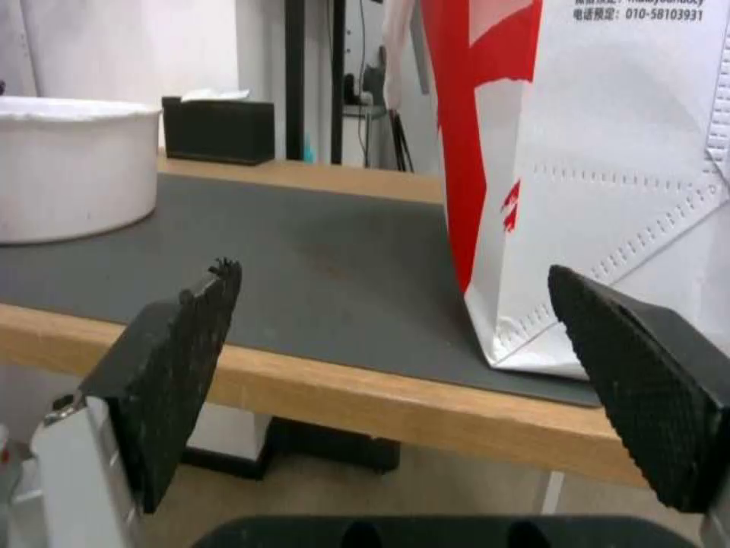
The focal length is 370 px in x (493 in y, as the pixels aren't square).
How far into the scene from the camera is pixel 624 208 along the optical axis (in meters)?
0.217

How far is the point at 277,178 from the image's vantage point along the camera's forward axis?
690 millimetres

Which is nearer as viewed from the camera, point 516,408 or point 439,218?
point 516,408

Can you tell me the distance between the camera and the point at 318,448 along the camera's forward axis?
1328 millimetres

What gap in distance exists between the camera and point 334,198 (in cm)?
60.3

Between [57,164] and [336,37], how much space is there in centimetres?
121.4

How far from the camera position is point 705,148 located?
0.201 meters

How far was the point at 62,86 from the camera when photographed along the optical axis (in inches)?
35.26

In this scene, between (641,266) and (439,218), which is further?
(439,218)

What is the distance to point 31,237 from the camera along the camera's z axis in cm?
36.6

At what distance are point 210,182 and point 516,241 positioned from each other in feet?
1.791

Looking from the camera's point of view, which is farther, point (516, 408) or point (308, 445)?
point (308, 445)

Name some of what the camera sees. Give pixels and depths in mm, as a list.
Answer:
- white round bowl (72, 171): 357 mm
- white-and-red takeout bag (593, 153): 213 mm

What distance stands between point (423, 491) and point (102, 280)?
1.152 meters

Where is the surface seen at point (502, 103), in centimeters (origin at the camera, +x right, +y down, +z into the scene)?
(8.2, -7.8, 22.4)

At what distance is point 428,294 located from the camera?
0.350 meters

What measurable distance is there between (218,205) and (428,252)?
12.00 inches

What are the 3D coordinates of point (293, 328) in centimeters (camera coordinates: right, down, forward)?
(-5.9, 3.2, 29.1)
